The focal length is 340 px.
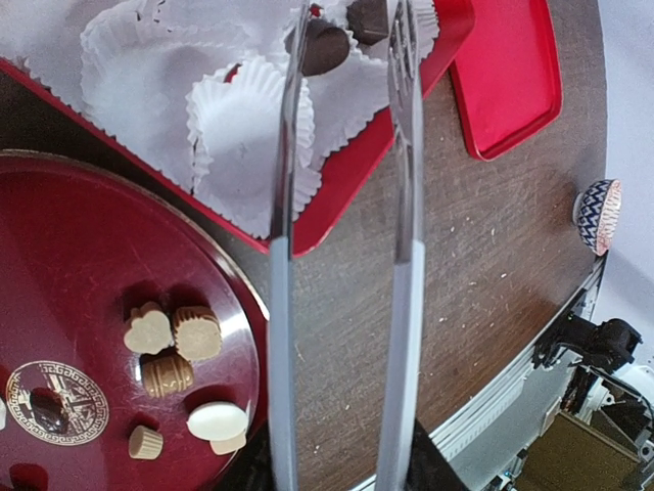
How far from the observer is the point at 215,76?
132mm

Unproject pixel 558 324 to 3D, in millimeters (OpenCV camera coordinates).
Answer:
(395, 123, 518)

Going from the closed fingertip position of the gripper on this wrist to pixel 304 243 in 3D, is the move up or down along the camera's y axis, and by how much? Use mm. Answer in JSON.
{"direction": "up", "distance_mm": 58}

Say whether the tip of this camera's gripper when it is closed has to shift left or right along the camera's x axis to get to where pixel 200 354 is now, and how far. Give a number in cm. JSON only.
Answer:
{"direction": "left", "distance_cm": 7.5}

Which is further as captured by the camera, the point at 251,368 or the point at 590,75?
the point at 590,75

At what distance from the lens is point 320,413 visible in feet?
0.894

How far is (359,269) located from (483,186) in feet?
0.481

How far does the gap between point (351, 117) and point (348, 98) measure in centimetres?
1.0

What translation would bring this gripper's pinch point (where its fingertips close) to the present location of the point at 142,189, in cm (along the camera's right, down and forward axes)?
(-8.4, -8.1, 3.8)

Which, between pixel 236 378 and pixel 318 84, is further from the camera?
pixel 236 378

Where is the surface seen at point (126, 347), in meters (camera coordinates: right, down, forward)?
(-0.120, 0.052, 0.168)

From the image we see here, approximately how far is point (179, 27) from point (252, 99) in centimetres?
4.9

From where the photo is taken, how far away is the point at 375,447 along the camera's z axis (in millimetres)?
338

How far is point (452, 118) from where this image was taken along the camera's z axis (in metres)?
0.246

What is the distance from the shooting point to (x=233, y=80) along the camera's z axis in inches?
5.39

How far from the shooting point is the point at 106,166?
141 millimetres

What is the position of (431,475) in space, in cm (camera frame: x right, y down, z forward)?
(2.1, 4.8, 6.3)

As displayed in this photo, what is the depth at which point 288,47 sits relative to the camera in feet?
0.471

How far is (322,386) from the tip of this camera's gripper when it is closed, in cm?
17.8

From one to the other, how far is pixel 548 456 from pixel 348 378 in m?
3.418

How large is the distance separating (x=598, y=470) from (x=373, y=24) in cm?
351.8

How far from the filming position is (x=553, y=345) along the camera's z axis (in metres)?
0.514

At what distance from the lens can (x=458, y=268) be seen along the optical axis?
1.003 ft

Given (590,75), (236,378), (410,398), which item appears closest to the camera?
(410,398)

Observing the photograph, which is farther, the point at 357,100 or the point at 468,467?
the point at 468,467

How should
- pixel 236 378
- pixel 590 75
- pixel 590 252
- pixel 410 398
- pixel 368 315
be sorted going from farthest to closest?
1. pixel 590 252
2. pixel 590 75
3. pixel 368 315
4. pixel 236 378
5. pixel 410 398

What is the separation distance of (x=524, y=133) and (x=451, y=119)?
11.3 cm
